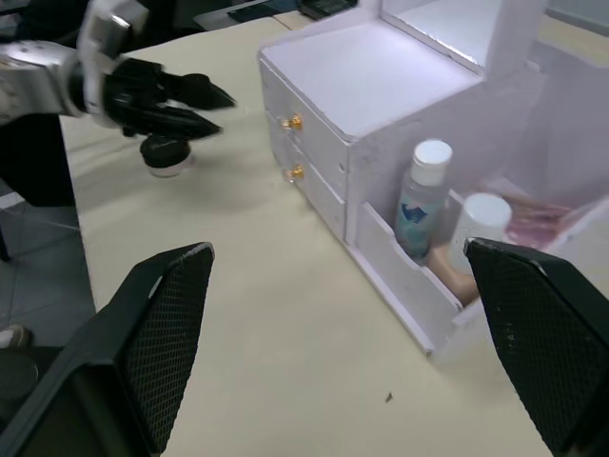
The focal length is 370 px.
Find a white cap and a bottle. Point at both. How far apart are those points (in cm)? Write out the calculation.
White cap: pixel (432, 152), depth ~ 22.4 cm
Bottle: pixel (423, 186), depth ~ 23.4 cm
Difference across the image ~ 1.9 cm
Depth difference = 23.4 - 22.4 = 1.0 cm
Straight-line distance = sqrt(difference across the image**2 + depth difference**2) = sqrt(1.9**2 + 1.0**2) = 2.1 cm
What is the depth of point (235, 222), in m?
0.347
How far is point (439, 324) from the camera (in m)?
0.235
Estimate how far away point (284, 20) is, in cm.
67.8
